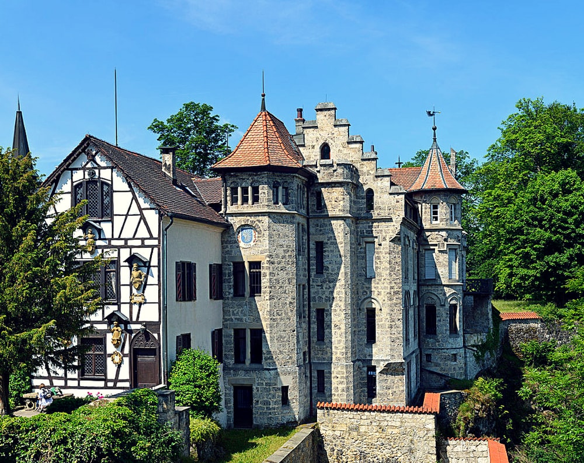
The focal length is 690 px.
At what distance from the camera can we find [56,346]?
811 inches

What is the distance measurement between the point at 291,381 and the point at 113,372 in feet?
27.5

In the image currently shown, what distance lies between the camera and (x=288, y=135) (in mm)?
35469

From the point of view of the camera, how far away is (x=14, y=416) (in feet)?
67.8

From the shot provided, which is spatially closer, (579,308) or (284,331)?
(284,331)

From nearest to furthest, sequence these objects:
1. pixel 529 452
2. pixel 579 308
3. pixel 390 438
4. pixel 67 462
1. pixel 67 462
2. pixel 390 438
3. pixel 529 452
4. pixel 579 308

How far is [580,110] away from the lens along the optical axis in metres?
51.7

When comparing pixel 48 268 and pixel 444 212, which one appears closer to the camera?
pixel 48 268

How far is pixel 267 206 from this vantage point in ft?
99.0

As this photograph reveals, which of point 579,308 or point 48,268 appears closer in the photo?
point 48,268

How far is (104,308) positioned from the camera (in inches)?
1005

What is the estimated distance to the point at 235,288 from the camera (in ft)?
101

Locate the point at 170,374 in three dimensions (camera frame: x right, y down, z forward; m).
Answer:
(-4.44, 5.24, 25.16)

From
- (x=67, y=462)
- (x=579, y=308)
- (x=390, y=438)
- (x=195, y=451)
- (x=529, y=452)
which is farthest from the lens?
(x=579, y=308)

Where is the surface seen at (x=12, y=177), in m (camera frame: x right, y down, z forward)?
(-8.23, -1.59, 20.20)

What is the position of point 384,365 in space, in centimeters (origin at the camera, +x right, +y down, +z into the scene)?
(453, 659, 3356)

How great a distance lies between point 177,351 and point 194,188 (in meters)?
9.36

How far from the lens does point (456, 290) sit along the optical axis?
40.8 metres

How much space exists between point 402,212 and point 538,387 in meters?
13.2

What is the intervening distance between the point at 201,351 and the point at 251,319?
336 cm

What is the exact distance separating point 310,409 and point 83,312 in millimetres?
15045

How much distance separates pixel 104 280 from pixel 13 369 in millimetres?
6493

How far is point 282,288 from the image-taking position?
30250 millimetres
